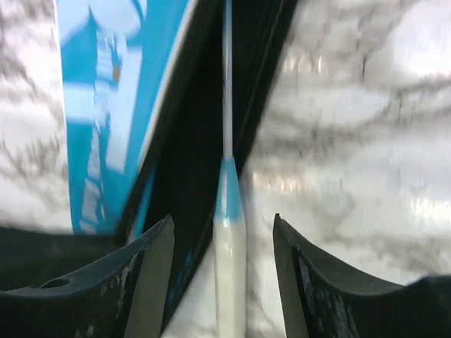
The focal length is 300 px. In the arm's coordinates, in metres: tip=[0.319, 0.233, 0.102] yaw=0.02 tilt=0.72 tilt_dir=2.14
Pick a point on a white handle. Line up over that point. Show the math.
White handle: at (228, 235)
Going straight down, the gripper lands at: (276, 182)
Gap right in the image ~ -0.030 m
Gap up in the image ~ -0.039 m
Image right, in the arm's axes = (cos(yaw), sin(yaw)) = (cos(0.02), sin(0.02)) = (1.000, 0.020)
Image up, in the arm's axes = (-sin(yaw), cos(yaw)) = (-0.020, 1.000)
Move = gap right * image right + gap up * image up = -0.030 * (1.000, 0.020) + (-0.039) * (-0.020, 1.000) = (-0.029, -0.040) m
Target = tip + move = (0.319, 0.233) + (-0.029, -0.040) = (0.290, 0.193) m
Length of the move = sqrt((-0.029)**2 + (-0.040)**2) = 0.049 m
Lined up already (within 0.02 m)? 0.049 >= 0.02, so no
